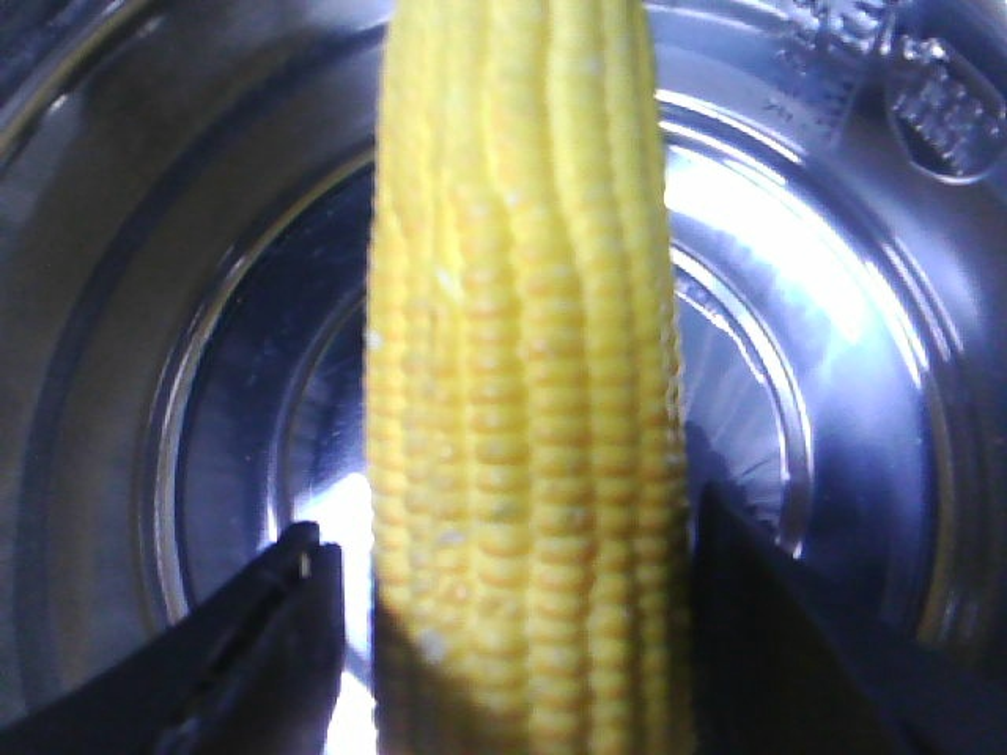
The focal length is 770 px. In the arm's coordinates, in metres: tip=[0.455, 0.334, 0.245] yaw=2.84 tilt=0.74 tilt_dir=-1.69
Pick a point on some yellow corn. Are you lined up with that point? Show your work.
Yellow corn: at (526, 436)
Where the gripper would land if lowered straight down: (518, 571)
Gap right in the image ≈ 0.005 m
Gap up in the image ≈ 0.014 m
Image right, in the arm's axes = (cos(yaw), sin(yaw)) = (cos(2.84), sin(2.84)) = (-0.955, 0.297)
Image up, in the arm's axes = (-sin(yaw), cos(yaw)) = (-0.297, -0.955)
Move = gap right · image right + gap up · image up = 0.005 · (-0.955, 0.297) + 0.014 · (-0.297, -0.955) = (-0.009, -0.012) m
New position = tip + move = (0.455, 0.334) + (-0.009, -0.012) = (0.446, 0.322) m
Distance to move = √((-0.009)² + (-0.012)²) = 0.015 m
Lined up (within 0.02 m)? 0.015 < 0.02, so yes
